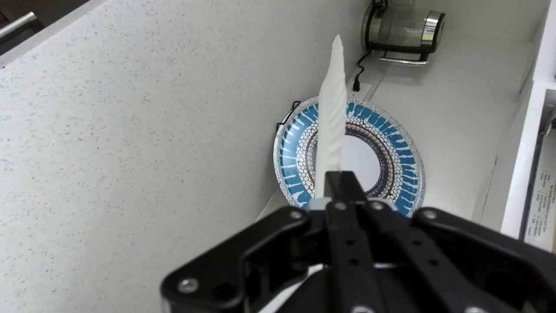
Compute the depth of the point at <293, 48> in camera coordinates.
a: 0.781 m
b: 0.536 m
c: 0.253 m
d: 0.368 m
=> a
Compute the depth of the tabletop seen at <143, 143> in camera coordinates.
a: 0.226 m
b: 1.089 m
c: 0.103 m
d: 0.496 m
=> d
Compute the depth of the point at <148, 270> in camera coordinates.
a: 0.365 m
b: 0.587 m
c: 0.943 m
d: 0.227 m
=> b
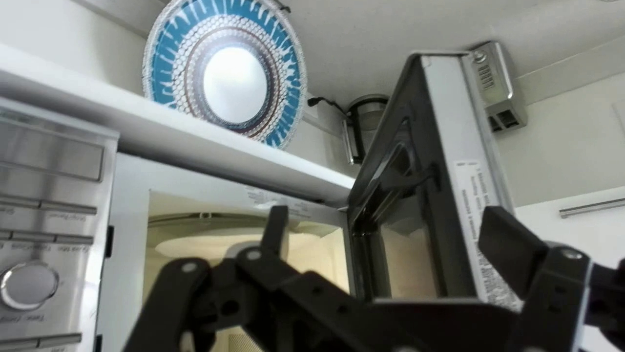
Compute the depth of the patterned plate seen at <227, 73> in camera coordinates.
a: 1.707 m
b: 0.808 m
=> b
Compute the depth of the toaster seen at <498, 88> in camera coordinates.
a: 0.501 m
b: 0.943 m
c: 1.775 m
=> b
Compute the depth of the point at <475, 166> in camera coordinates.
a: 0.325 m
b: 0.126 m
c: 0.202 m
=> c
